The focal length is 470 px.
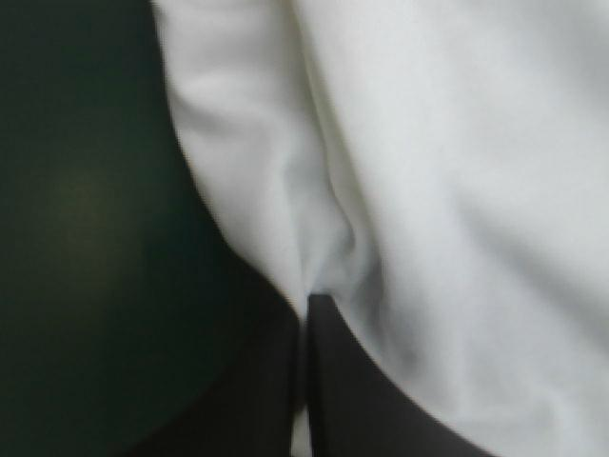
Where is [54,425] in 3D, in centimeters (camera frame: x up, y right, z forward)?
(-6.8, -7.6, 14.8)

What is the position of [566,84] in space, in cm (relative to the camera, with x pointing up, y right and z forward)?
(3.1, 6.8, 12.1)

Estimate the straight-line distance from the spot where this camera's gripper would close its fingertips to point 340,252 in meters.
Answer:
0.021

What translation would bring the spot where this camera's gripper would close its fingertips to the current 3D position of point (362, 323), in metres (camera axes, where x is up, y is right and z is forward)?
(-0.001, 0.015, 0.008)

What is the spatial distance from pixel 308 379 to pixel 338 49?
7.5 centimetres

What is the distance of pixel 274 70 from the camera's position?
11.7 cm

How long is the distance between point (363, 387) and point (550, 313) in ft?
0.262

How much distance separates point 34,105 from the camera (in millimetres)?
125

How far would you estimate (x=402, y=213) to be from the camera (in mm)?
117

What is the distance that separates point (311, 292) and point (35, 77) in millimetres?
91

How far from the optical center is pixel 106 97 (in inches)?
4.88

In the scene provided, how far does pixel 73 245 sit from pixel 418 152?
0.098 m

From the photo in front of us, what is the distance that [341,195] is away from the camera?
0.398 ft

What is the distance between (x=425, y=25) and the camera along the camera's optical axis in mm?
115

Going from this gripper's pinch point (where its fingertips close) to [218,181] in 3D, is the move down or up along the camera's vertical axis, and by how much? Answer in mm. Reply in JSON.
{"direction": "up", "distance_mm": 38}

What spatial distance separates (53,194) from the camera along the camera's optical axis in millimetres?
130

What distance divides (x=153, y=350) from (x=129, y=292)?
2.0 centimetres

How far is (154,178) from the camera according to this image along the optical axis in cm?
12.9

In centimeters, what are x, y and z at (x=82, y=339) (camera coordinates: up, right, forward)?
(-4.0, -6.5, 14.1)

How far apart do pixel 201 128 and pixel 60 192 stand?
45 millimetres

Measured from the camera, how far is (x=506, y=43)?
0.389ft

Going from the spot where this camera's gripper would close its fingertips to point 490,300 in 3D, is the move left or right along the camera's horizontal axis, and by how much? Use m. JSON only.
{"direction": "right", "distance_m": 0.050}
